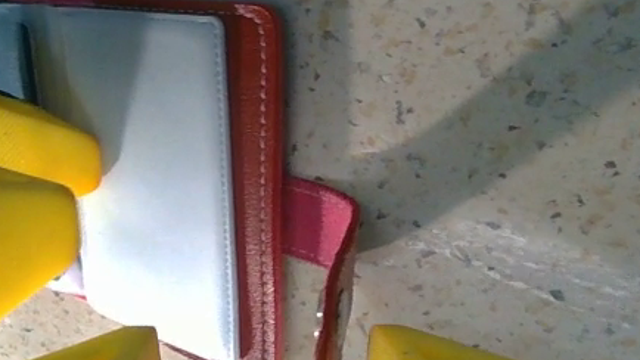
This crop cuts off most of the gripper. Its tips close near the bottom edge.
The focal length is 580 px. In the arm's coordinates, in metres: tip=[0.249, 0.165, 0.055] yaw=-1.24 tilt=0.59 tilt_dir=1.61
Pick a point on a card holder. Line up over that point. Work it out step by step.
Card holder: pixel (292, 216)
Spot straight below the gripper: (375, 237)
Gap right in the image ≈ -0.021 m
Gap up in the image ≈ 0.001 m
Image right, in the arm's axes = (cos(yaw), sin(yaw)) = (cos(-1.24), sin(-1.24)) = (0.325, -0.946)
Image up, in the arm's axes = (-sin(yaw), cos(yaw)) = (0.946, 0.325)
Move = gap right * image right + gap up * image up = -0.021 * (0.325, -0.946) + 0.001 * (0.946, 0.325) = (-0.006, 0.020) m
New position = tip + move = (0.249, 0.165) + (-0.006, 0.020) = (0.243, 0.185) m
Length of the move = sqrt((-0.006)^2 + 0.020^2) = 0.021 m
Lined up before moving (within 0.02 m)? 0.021 >= 0.02, so no
